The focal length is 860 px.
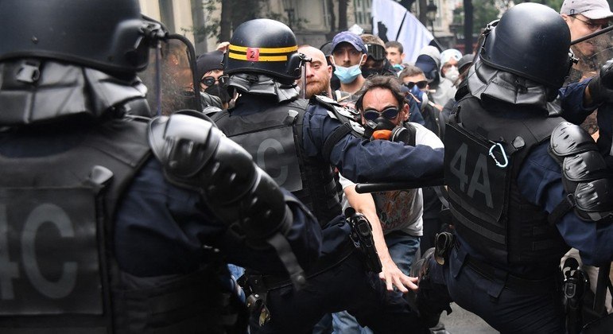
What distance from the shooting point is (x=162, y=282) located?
2.36 metres

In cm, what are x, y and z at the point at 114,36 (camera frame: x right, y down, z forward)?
(-53, -36, 238)

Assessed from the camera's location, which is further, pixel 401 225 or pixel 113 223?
pixel 401 225

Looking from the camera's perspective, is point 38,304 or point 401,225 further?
point 401,225

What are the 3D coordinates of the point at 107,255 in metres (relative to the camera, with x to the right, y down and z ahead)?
(-0.54, 0.24, 2.32)

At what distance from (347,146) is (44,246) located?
67.8 inches

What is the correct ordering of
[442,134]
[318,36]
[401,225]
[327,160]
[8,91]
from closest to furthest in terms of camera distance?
[8,91] < [327,160] < [401,225] < [442,134] < [318,36]

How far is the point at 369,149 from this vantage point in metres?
3.74

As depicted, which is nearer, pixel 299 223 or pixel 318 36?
pixel 299 223

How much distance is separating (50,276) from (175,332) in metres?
0.37

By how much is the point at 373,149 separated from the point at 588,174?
957mm

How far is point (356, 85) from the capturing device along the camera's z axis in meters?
6.70

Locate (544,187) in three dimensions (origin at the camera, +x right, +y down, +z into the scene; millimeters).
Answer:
(913, 78, 3309)

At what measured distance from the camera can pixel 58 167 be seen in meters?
2.30

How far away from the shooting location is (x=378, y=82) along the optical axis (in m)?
4.83

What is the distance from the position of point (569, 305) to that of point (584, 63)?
1.15m

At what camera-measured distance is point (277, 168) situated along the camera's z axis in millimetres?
3916

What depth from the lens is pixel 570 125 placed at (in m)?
3.28

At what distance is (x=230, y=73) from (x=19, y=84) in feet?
5.99

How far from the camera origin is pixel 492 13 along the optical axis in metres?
38.4

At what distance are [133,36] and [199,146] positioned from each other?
1.43 ft

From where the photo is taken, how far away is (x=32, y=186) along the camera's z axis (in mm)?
2309

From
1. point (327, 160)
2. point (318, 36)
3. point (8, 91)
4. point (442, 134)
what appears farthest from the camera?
point (318, 36)
